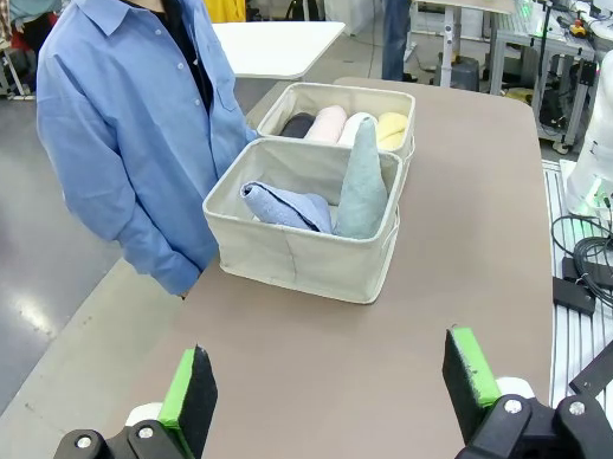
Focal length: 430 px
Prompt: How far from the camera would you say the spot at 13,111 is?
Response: 3.594 m.

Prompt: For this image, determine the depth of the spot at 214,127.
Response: 0.721 m.

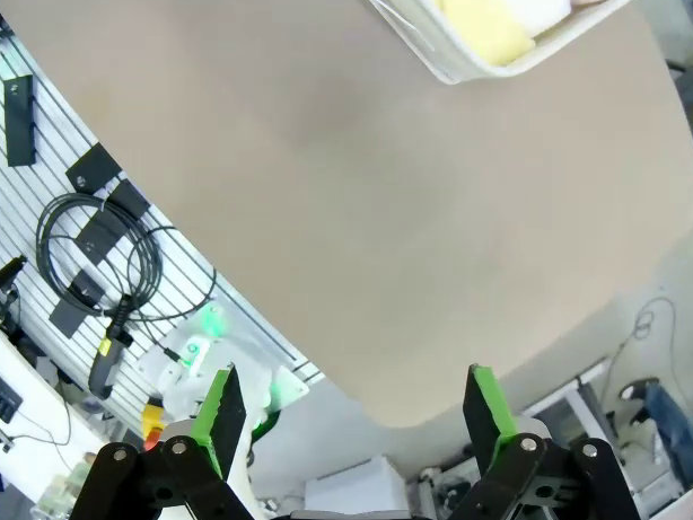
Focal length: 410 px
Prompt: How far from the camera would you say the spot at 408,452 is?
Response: 1.967 m.

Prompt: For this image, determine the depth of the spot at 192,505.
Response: 0.073 m.

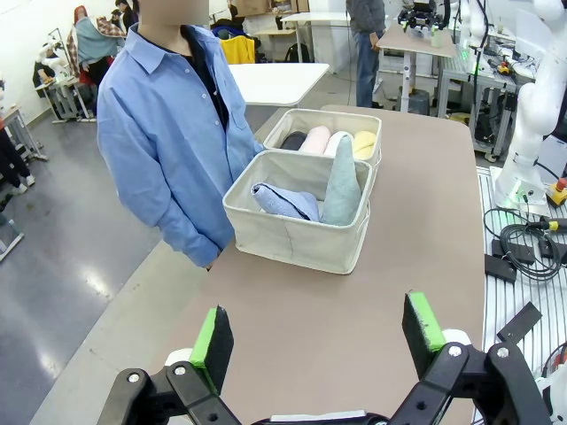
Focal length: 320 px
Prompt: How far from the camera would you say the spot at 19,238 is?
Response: 2.242 m.

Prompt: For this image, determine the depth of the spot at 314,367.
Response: 0.523 m.

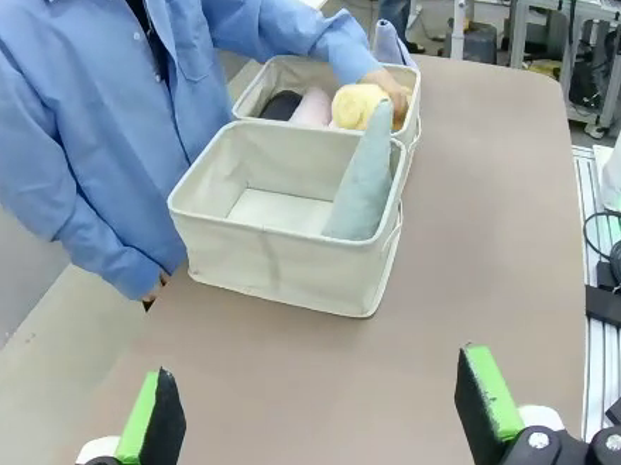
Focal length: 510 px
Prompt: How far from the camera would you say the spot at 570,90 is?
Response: 2.566 m.

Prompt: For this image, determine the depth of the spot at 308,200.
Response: 0.833 m.

